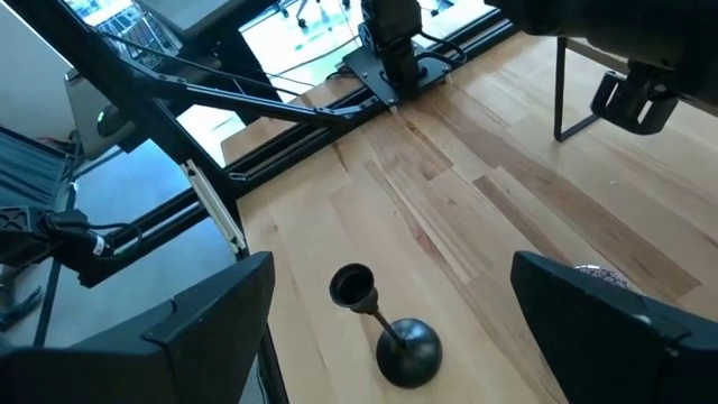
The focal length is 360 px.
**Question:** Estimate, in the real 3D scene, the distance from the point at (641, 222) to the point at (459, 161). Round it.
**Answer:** 22 centimeters

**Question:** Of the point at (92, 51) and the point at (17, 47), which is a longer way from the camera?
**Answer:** the point at (17, 47)

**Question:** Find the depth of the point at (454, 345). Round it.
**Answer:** 37 centimeters

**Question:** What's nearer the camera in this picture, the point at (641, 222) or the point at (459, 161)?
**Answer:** the point at (641, 222)

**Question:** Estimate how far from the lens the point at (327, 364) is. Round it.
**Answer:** 40 centimeters

